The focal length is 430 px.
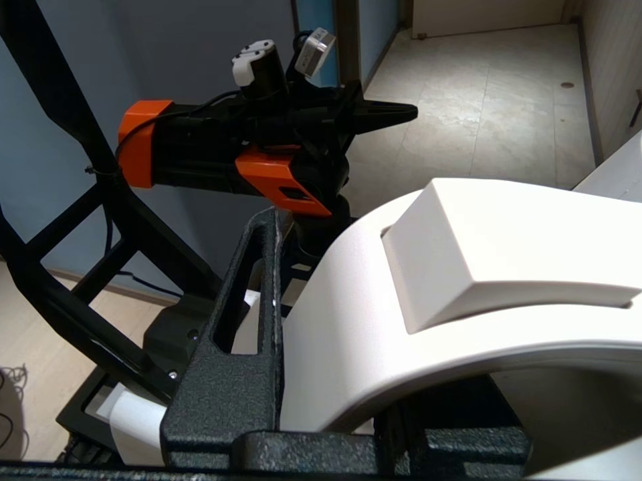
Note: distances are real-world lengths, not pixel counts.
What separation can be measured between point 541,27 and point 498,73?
2.417 feet

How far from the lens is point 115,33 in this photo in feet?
2.364

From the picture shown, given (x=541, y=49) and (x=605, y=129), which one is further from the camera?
(x=541, y=49)

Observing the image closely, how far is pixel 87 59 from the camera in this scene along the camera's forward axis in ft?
2.525

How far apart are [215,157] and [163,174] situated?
104 millimetres

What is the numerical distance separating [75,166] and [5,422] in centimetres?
78.3

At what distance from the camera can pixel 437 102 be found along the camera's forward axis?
230.1cm

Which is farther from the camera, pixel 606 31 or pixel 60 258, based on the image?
pixel 606 31

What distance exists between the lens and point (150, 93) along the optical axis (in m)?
0.812

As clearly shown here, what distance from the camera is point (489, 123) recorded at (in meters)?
2.074

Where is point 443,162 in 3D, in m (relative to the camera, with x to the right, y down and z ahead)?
(0.513, -0.336, 1.890)

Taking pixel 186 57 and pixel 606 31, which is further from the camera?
pixel 606 31

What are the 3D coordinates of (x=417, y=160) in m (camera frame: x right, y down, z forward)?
(0.414, -0.349, 1.922)

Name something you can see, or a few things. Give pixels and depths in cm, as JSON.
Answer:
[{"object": "handle", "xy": [638, 108], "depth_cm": 145.2}]

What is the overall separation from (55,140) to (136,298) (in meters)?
0.656

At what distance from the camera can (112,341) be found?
24.0 centimetres

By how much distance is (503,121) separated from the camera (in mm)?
2070

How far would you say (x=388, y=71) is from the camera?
2700 mm
